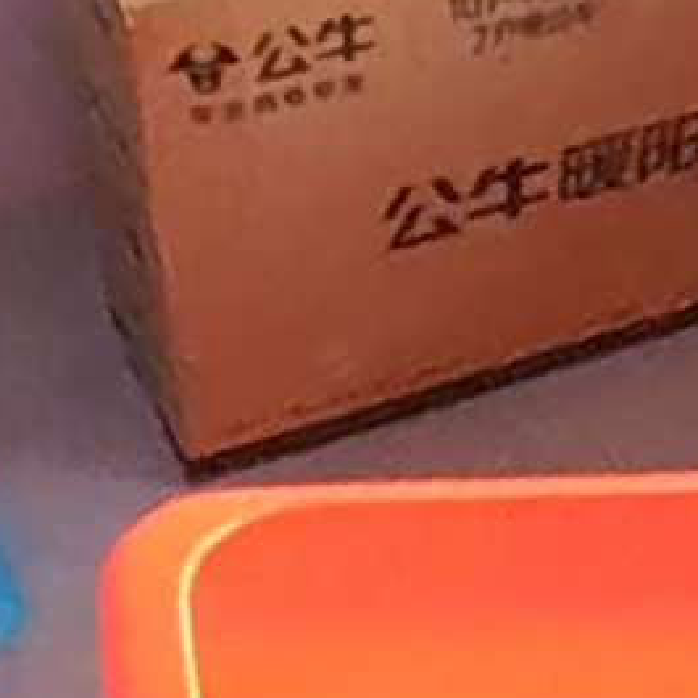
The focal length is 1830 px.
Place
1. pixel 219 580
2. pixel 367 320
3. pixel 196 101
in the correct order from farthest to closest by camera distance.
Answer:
pixel 367 320 → pixel 196 101 → pixel 219 580

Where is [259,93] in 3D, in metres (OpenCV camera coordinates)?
(-0.046, -0.133, 0.959)

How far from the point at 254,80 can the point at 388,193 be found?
0.112 meters

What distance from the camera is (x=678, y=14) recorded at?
103.5cm

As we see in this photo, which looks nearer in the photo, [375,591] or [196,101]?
[375,591]

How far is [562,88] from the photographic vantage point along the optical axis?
102.6cm

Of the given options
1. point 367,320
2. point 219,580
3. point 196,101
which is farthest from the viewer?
point 367,320

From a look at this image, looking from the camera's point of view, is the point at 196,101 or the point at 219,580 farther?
the point at 196,101

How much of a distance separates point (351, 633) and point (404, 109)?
0.548 m

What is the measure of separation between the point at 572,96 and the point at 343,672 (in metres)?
0.610

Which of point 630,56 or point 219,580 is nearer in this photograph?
point 219,580

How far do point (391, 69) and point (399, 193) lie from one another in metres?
0.081

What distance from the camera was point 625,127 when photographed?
3.499 feet

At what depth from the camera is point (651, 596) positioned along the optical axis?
1.610 ft

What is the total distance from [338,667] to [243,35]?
0.518m

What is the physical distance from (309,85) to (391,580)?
52.2 cm

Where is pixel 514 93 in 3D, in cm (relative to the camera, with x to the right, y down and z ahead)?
(9.2, -14.2, 101.5)

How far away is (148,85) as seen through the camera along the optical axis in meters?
0.945

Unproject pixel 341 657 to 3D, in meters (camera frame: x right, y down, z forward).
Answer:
(-0.002, 0.081, 0.482)

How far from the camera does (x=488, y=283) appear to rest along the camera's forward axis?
1.099m

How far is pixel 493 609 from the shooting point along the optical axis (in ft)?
1.604

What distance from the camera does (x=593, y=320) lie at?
3.828 feet

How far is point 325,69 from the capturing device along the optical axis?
96.2cm
